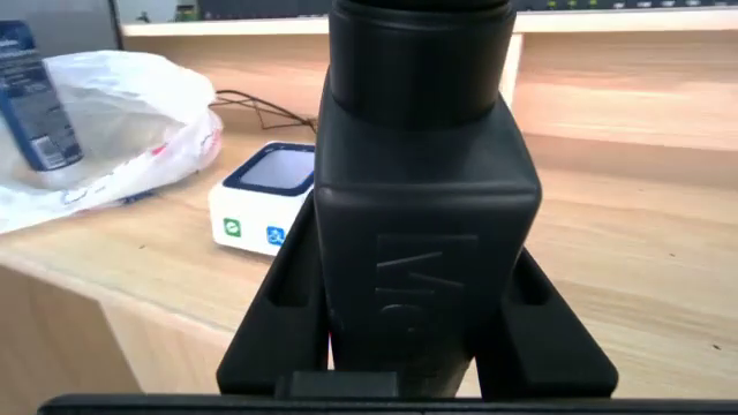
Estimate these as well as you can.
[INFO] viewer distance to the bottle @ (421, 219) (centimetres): 6.0
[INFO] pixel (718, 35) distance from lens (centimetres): 43.4
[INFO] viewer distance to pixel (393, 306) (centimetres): 7.5
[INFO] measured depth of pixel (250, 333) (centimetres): 7.3
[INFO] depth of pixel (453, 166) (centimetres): 6.1
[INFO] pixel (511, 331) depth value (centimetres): 7.3
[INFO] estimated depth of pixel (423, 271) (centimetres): 6.8
